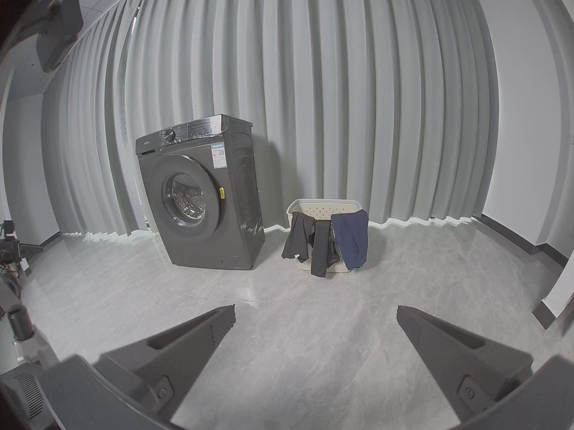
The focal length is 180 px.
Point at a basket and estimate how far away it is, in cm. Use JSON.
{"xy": [319, 208], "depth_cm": 105.6}
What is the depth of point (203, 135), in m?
0.650
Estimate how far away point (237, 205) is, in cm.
81.5
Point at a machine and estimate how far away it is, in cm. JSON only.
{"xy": [198, 167], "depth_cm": 67.9}
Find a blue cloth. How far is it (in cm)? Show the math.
Location: (350, 226)
Edges: (336, 243), (367, 237)
Apparent size = sqrt((367 - 336)^2 + (243 - 237)^2) = 32 px
Actual size ≈ 14.5 cm
Depth = focal length * actual size / apparent size = 180 * 14.5 / 32 = 81.6 cm
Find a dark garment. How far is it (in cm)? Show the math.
Location: (301, 229)
Edges: (294, 257), (306, 215)
Apparent size = sqrt((306 - 294)^2 + (257 - 215)^2) = 44 px
Actual size ≈ 20.9 cm
Depth = focal length * actual size / apparent size = 180 * 20.9 / 44 = 85.5 cm
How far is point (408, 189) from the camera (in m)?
1.345
